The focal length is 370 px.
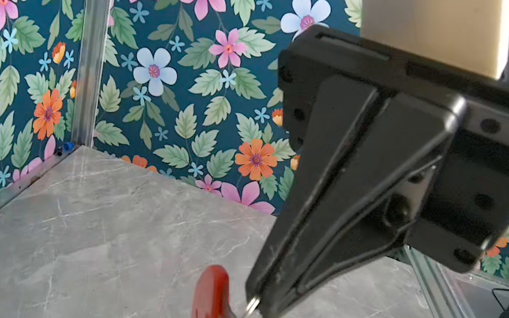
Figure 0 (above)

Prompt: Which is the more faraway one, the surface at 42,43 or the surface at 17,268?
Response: The surface at 42,43.

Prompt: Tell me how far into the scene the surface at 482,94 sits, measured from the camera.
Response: The camera is 133 millimeters from the surface at 482,94.

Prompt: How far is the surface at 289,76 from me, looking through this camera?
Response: 165 millimeters.

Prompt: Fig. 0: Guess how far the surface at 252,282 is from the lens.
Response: Roughly 115 millimeters.

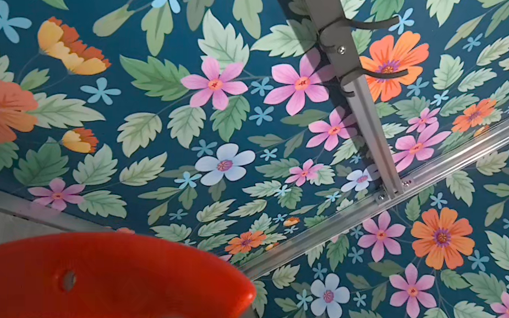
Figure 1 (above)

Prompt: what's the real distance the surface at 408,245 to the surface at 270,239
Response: About 291 millimeters apart.

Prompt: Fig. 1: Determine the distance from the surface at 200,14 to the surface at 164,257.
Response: About 298 millimeters, straight-line.

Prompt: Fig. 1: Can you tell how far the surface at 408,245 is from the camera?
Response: Estimated at 729 millimeters.

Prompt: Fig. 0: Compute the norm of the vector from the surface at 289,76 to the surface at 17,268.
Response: I get 445 millimeters.

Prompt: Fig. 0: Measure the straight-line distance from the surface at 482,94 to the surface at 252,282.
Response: Straight line: 99 millimeters.

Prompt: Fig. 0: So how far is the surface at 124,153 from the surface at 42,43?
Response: I'd say 285 millimeters.

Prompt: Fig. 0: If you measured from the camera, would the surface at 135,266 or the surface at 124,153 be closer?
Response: That would be the surface at 135,266.

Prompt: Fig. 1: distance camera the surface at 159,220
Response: That's 605 millimeters.

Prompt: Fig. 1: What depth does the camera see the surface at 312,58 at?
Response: Roughly 444 millimeters from the viewpoint.

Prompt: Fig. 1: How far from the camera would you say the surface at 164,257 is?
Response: Around 116 millimeters.

